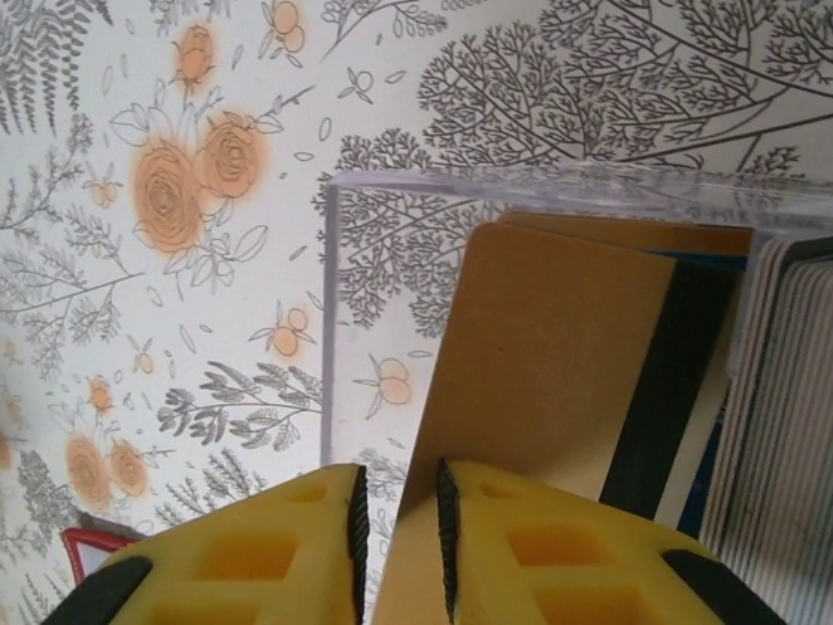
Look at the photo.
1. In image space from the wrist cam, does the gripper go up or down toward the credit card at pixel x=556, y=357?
up
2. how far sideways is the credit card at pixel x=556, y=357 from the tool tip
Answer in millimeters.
right 23mm
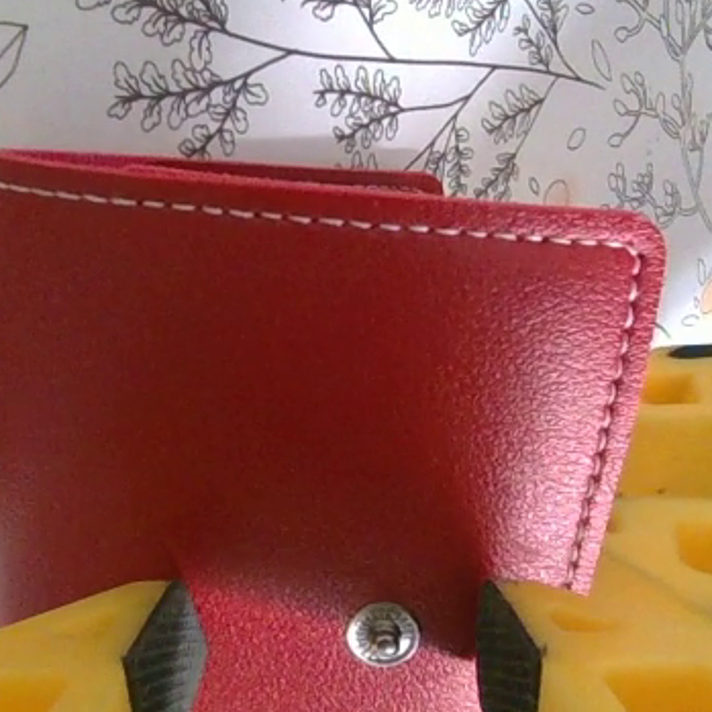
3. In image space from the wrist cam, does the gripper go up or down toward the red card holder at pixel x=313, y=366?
up
